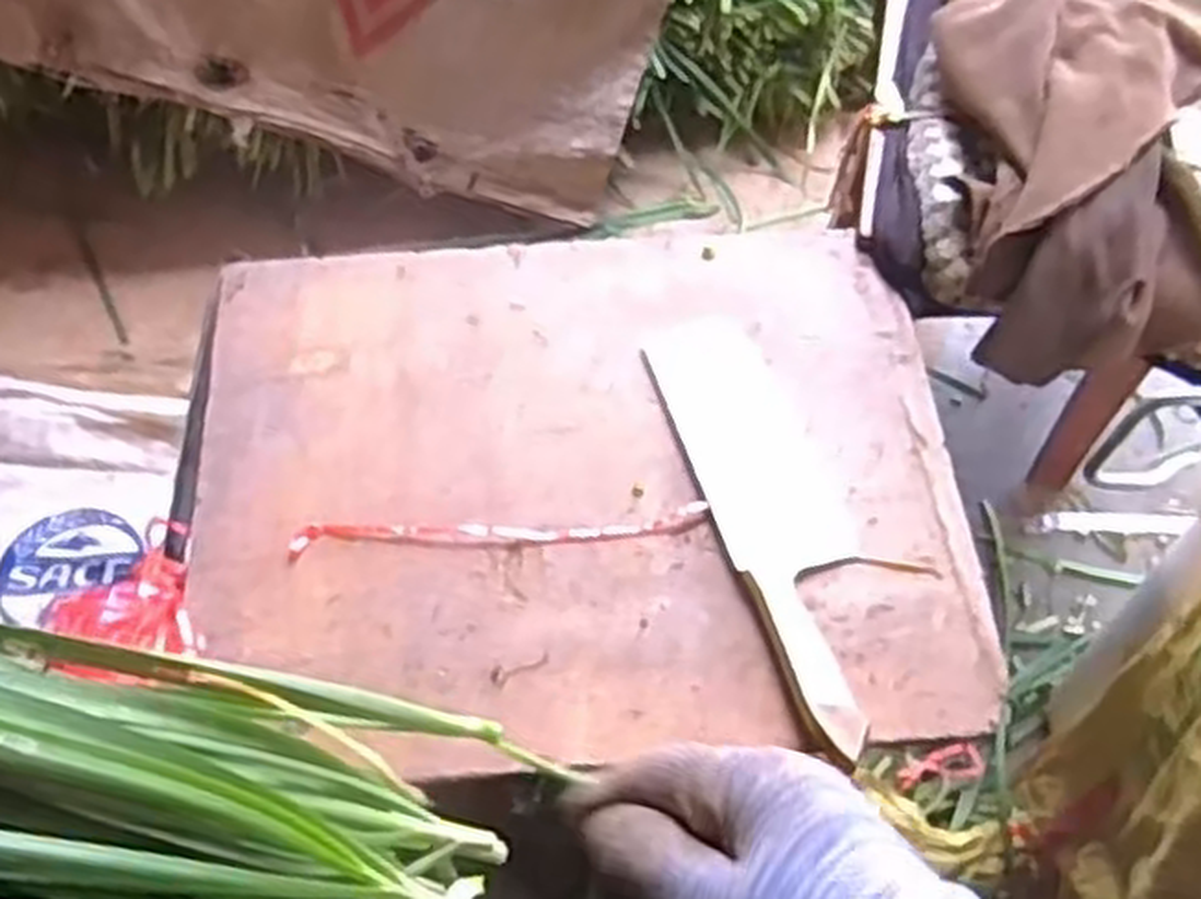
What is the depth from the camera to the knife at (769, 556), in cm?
67.1
